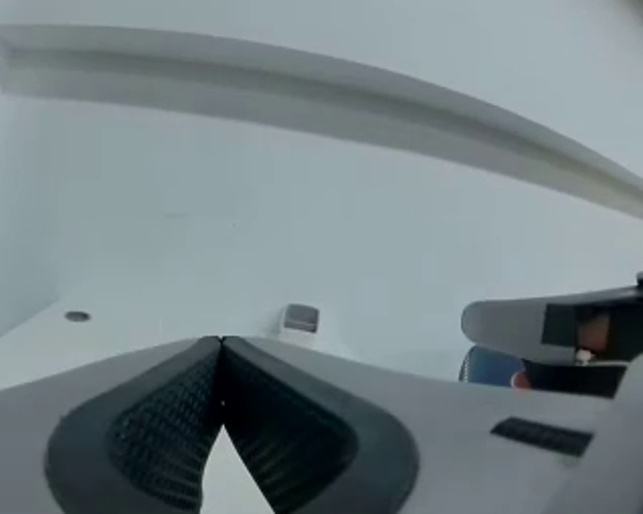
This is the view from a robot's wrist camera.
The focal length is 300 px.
est. distance the spot at pixel <59, 21> to the spot at pixel <300, 27> (millimeters)	526
the spot at pixel <59, 21> z-depth (millimeters)	344
the spot at pixel <215, 128> range from camera (millimeters)	634
depth at the spot at pixel <156, 225> (millimeters)	639
camera range to the spot at pixel <221, 104> (millimeters)	625
estimated 3D distance, the spot at pixel <197, 73> to the spot at pixel <215, 128> (millimeters)	145
the spot at pixel <435, 63> distance from viewpoint (millimeters)	659
